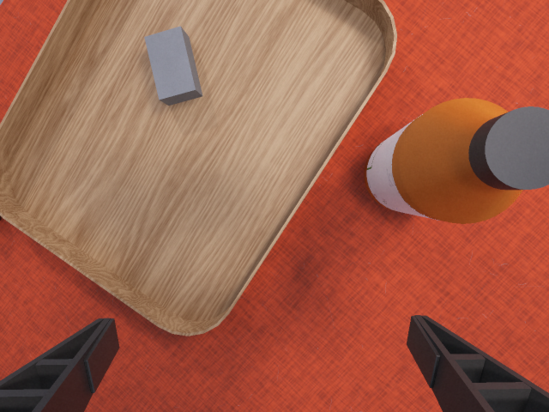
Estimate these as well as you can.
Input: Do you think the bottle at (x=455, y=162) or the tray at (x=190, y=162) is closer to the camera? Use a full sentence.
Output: Between the bottle at (x=455, y=162) and the tray at (x=190, y=162), the one that comes first in depth is the bottle.
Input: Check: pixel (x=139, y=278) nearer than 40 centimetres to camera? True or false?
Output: true
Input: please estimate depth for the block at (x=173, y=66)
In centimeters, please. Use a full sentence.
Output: In camera coordinates, the block at (x=173, y=66) has a depth of 28.7 centimetres.
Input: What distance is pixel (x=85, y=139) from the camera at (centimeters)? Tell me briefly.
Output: The depth of pixel (x=85, y=139) is 31.9 centimetres.
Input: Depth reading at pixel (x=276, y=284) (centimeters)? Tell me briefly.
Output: From the lens, pixel (x=276, y=284) is about 30.8 centimetres away.
